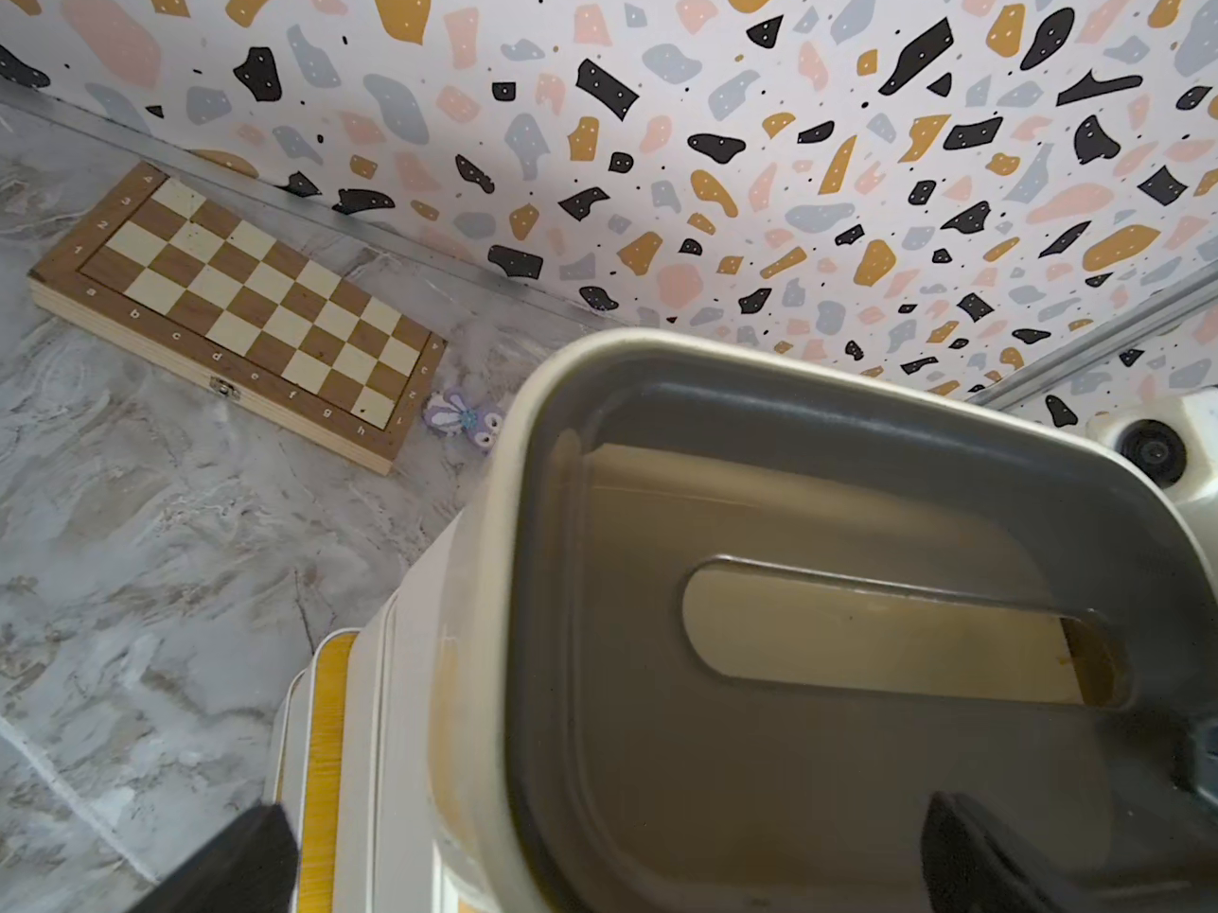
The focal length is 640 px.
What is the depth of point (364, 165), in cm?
54.9
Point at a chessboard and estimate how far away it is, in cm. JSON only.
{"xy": [173, 277], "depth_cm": 43.5}
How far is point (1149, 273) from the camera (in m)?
0.706
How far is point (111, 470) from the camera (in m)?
0.400
